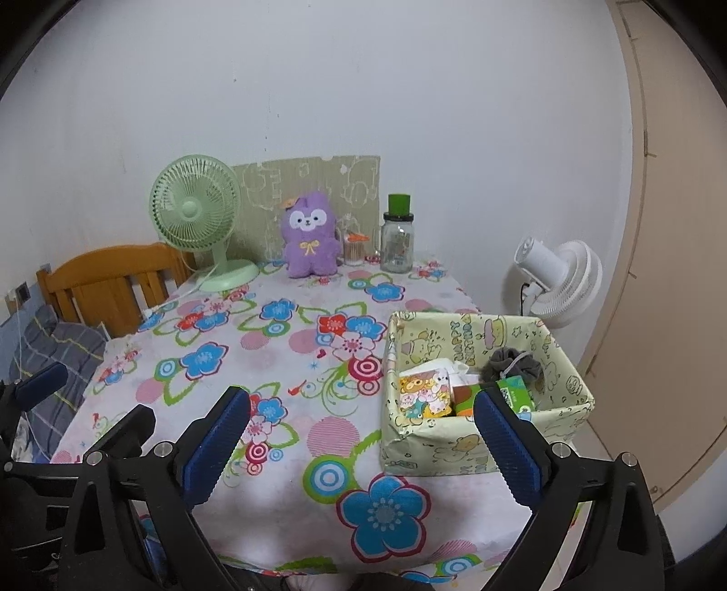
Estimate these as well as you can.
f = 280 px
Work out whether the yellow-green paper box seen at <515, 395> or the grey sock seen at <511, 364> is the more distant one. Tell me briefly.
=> The grey sock is the more distant one.
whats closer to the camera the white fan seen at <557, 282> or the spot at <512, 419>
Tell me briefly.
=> The spot at <512, 419> is in front.
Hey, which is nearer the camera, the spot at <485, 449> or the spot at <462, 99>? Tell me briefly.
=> The spot at <485, 449> is closest.
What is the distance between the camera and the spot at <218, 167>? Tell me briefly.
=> It's roughly 45.1 cm from the lens.
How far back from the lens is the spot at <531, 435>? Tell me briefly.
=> It's about 7.3 cm away.
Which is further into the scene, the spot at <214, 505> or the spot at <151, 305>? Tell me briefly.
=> Farther: the spot at <151, 305>
